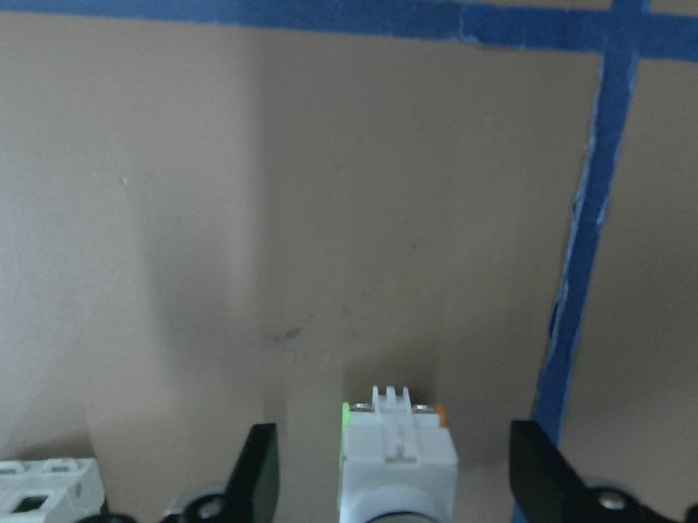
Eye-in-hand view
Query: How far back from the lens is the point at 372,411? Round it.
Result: Approximately 6 inches.
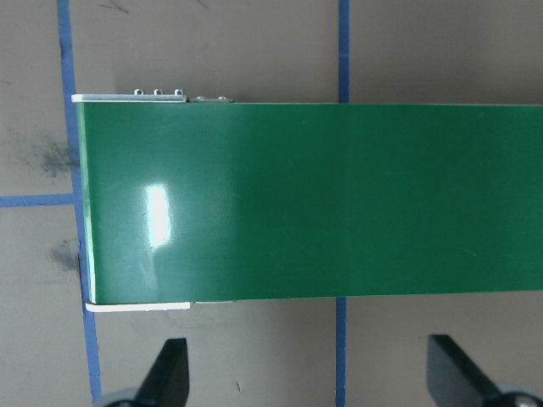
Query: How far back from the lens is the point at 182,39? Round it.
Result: Approximately 14 inches.
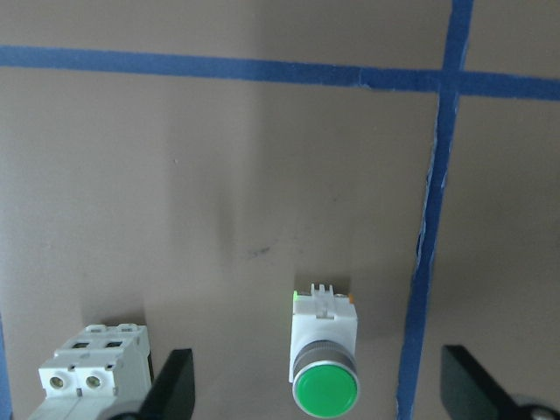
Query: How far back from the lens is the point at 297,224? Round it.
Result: Approximately 8 inches.
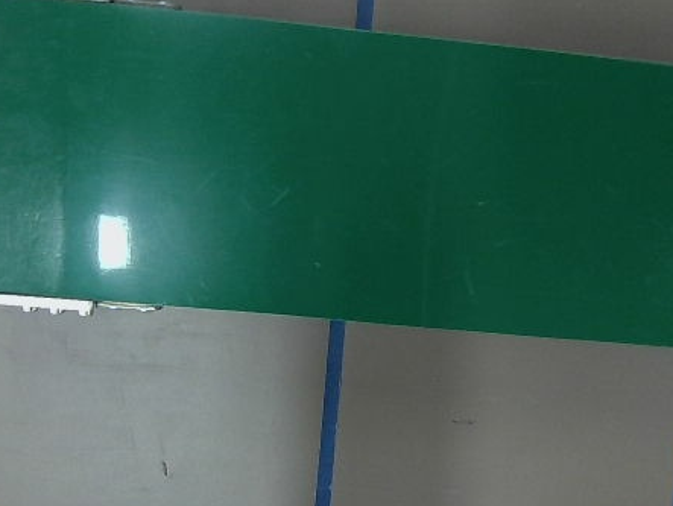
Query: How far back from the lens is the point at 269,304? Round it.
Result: Approximately 14 inches.
